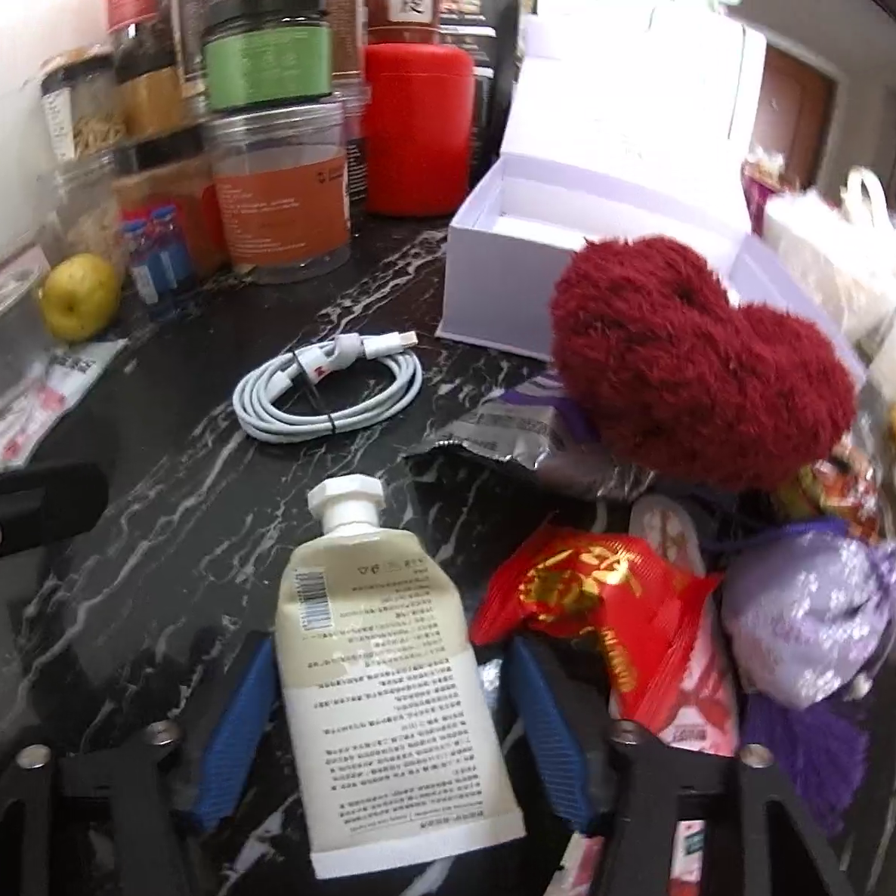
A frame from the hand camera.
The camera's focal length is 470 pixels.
The real width of the cream squeeze tube at pixel (388, 680) is roughly 0.048 metres.
Between the red packet at pixel (600, 597) and the cream squeeze tube at pixel (388, 680), the distance is 0.054 metres.
From the lens, the cream squeeze tube at pixel (388, 680) is about 0.108 metres away.
